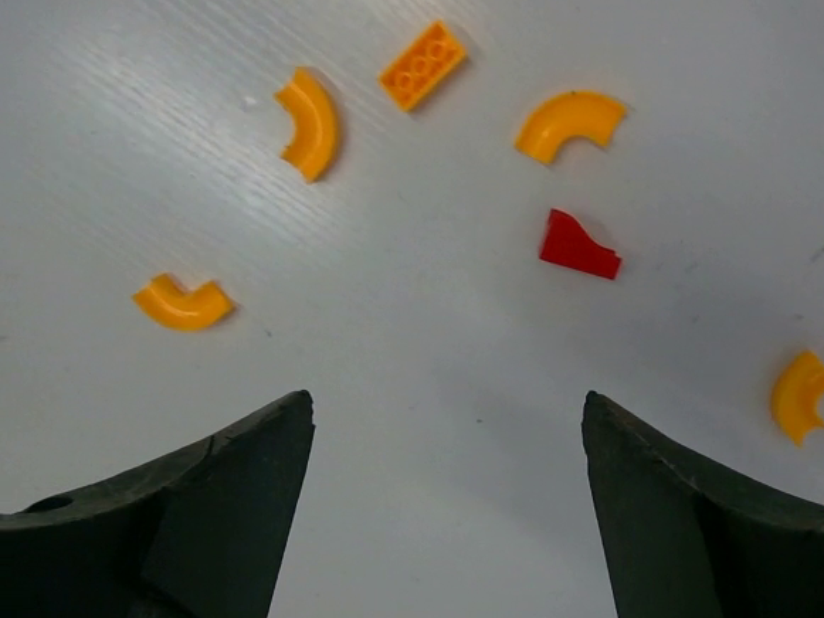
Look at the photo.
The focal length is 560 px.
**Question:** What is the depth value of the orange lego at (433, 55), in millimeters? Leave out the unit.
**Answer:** 204

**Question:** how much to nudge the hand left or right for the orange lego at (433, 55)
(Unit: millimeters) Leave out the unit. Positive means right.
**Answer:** -8

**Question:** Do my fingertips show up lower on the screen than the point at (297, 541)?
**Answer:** no

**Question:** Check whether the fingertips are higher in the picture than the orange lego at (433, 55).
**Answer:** no

